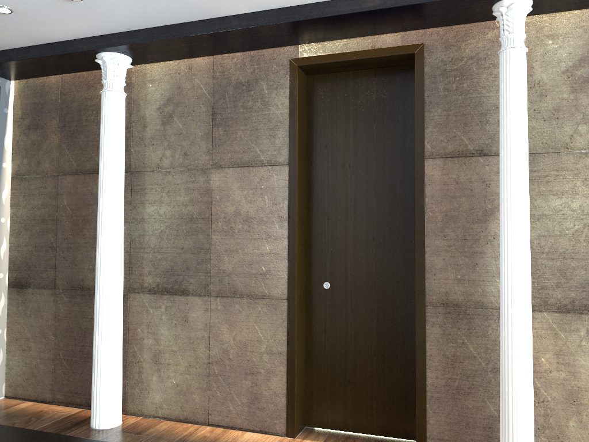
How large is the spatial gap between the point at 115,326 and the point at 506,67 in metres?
3.30

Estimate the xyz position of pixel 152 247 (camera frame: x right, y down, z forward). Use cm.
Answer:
(-116, 22, 417)

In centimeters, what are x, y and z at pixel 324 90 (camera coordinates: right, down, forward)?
(23, -103, 400)

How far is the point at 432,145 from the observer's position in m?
3.48

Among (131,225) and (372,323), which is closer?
(372,323)

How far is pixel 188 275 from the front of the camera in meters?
4.06

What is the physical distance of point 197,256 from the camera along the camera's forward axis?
4035 mm

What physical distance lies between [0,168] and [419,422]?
4.11 m

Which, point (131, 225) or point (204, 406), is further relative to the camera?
point (131, 225)

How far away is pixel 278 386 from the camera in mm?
3772

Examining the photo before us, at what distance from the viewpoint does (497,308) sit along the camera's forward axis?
10.9 ft

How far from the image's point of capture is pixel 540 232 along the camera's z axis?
3246 millimetres

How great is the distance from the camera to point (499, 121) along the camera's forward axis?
3353mm

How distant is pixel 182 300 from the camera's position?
13.3 feet

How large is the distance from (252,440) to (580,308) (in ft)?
7.79

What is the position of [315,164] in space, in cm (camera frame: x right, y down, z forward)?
(16, -44, 400)

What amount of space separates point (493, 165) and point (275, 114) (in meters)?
1.60

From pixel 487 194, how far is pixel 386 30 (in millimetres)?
1318

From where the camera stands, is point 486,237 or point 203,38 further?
point 203,38

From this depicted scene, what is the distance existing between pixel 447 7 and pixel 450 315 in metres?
1.97

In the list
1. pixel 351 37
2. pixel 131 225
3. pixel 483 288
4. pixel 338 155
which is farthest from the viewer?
pixel 131 225

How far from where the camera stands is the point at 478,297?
335cm

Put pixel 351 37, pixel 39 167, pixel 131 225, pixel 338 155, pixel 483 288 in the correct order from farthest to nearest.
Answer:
pixel 39 167 → pixel 131 225 → pixel 338 155 → pixel 351 37 → pixel 483 288
